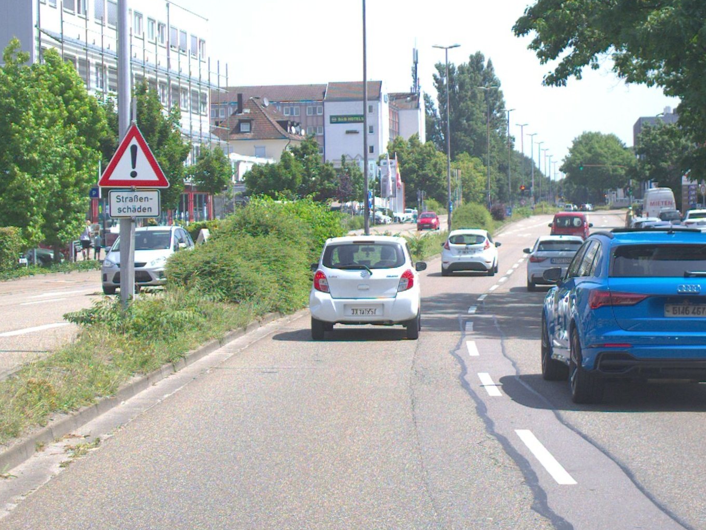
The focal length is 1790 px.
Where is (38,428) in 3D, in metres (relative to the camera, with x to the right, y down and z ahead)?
(-2.20, 1.14, 12.51)

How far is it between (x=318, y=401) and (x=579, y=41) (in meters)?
25.3

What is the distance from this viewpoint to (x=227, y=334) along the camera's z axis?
24.4 metres

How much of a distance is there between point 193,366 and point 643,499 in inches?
415

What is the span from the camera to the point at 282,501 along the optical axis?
33.8 ft

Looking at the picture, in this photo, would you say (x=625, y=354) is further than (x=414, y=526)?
Yes

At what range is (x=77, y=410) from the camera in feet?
46.1

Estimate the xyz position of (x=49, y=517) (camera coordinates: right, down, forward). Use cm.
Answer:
(-167, 137, 979)

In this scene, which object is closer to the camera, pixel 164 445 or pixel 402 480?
pixel 402 480

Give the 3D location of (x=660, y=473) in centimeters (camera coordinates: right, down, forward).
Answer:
(202, 136, 1177)

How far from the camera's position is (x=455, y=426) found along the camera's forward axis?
14.6m

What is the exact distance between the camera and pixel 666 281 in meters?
15.3

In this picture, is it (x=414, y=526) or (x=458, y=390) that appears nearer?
(x=414, y=526)

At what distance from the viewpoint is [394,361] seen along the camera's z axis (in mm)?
21940

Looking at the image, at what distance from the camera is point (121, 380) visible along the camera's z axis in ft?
53.6

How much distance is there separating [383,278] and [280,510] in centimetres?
1556

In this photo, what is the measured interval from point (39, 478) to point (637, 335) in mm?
5929

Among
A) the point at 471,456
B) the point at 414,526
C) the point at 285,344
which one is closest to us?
the point at 414,526

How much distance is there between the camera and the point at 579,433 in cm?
1422

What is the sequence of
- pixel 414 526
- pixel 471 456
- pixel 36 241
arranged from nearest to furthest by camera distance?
pixel 414 526 < pixel 471 456 < pixel 36 241

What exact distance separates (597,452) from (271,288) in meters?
18.5

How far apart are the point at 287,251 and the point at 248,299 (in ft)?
9.16

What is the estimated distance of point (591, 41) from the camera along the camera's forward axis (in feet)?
133
